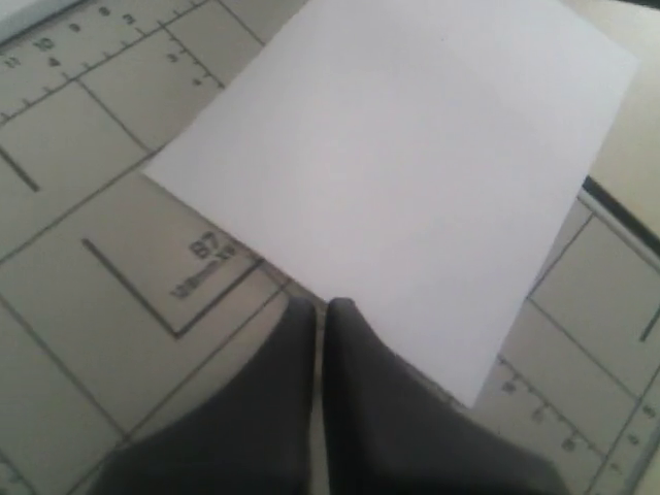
Input: Work out which of the spot at pixel x=137, y=77 and the spot at pixel x=352, y=352 is closer to the camera.
Options: the spot at pixel x=137, y=77 | the spot at pixel x=352, y=352
Output: the spot at pixel x=352, y=352
Input: Which sits further from the lens, the spot at pixel x=585, y=113 or the spot at pixel x=279, y=430?
Options: the spot at pixel x=585, y=113 | the spot at pixel x=279, y=430
Output: the spot at pixel x=585, y=113
Input: Distance of the spot at pixel x=32, y=448 from the lens?
Options: 170 millimeters | 71 millimeters | 110 millimeters | 46 millimeters
Output: 110 millimeters
